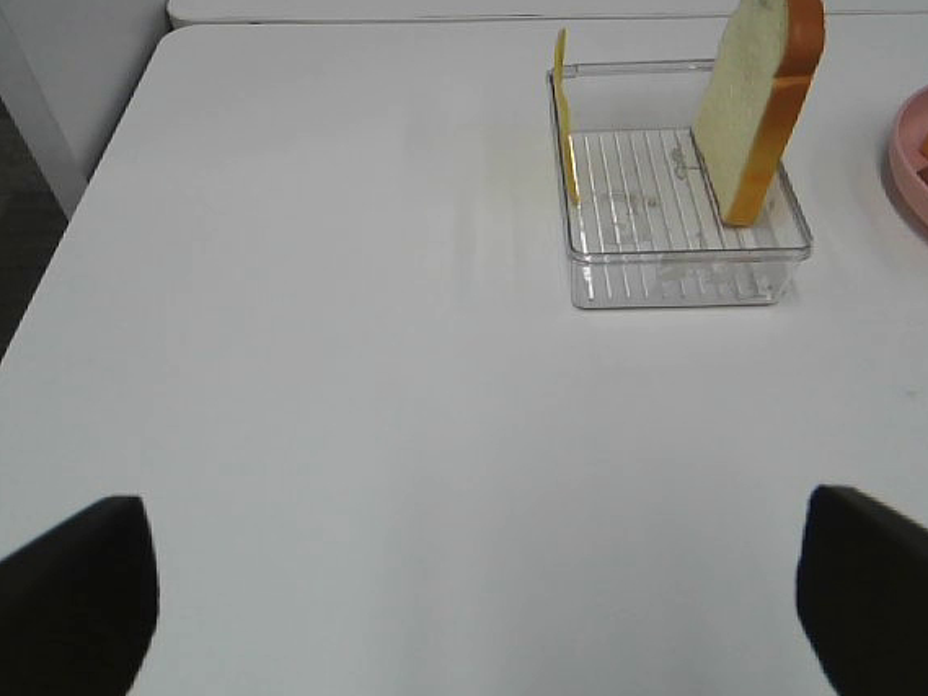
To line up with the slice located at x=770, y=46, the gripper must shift right.
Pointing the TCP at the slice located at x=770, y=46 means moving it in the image up.
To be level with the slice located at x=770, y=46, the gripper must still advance 37cm.
